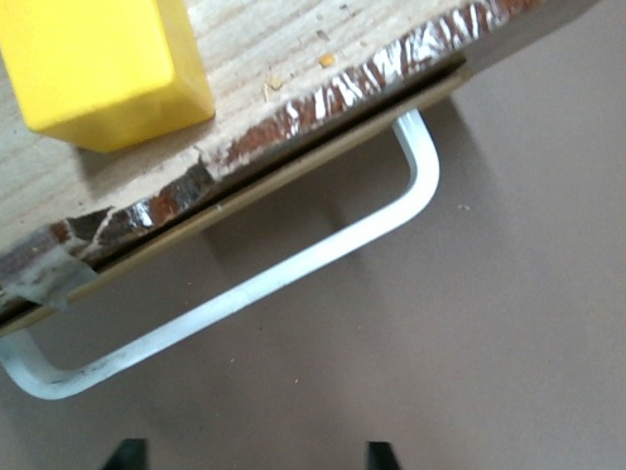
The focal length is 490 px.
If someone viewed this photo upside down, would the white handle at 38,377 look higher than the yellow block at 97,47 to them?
yes
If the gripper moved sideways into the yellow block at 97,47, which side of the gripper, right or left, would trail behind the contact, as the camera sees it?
right
